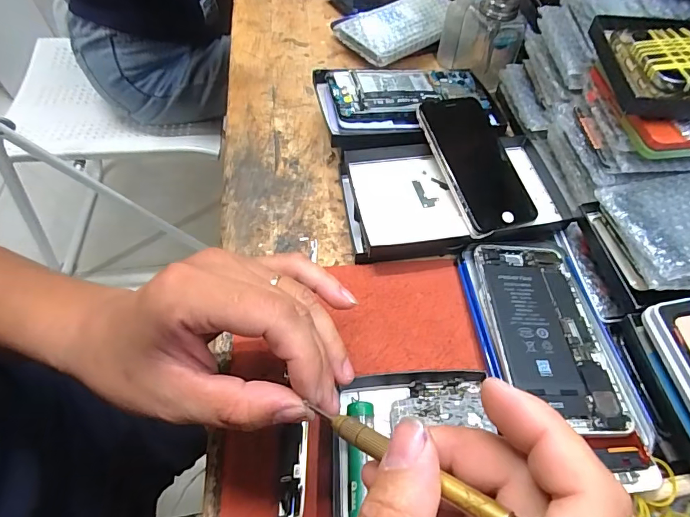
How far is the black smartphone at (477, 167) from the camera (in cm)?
38.3
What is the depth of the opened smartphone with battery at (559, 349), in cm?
31.3
